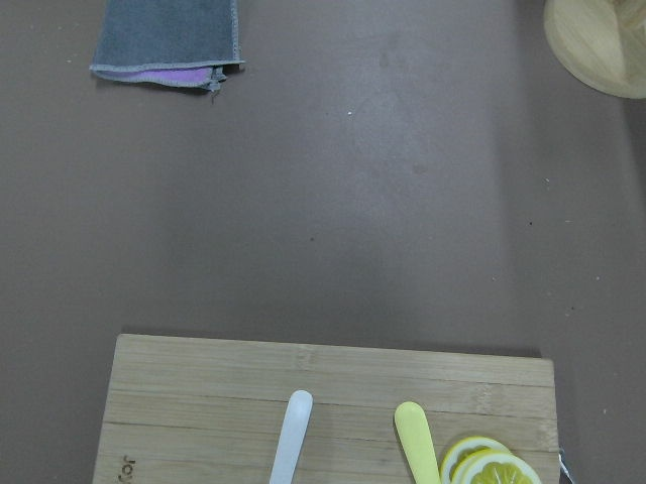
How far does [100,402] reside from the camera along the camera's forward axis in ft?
1.165

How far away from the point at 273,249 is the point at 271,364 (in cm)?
9.4

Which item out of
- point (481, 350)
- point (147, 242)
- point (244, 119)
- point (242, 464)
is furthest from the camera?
point (244, 119)

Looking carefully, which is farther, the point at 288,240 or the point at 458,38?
the point at 458,38

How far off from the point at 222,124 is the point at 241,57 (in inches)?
2.78

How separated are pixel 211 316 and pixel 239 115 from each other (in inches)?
7.11

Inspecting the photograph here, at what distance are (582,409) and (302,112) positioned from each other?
1.095 ft

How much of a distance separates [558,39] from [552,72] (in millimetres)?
30

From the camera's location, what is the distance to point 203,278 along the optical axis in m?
0.381

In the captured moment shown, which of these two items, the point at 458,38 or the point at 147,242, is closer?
the point at 147,242

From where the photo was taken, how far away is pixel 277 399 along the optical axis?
341 millimetres

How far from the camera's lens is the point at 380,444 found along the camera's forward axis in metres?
0.333

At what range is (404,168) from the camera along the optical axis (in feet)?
1.336

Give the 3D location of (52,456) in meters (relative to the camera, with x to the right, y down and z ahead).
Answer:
(-0.201, 0.160, 0.345)

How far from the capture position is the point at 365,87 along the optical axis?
1.408 feet

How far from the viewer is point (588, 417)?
352 mm

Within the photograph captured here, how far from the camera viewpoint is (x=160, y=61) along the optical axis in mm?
426

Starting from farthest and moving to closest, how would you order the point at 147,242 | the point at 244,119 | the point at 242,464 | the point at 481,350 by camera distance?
1. the point at 244,119
2. the point at 147,242
3. the point at 481,350
4. the point at 242,464

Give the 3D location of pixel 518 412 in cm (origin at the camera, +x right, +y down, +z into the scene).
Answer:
(14.0, 12.5, 33.7)

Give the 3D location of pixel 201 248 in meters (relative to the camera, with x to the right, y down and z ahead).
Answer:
(-0.102, 0.007, 0.388)

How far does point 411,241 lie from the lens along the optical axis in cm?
39.0

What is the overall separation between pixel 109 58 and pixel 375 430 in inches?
15.40

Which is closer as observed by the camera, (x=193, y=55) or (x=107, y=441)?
(x=107, y=441)
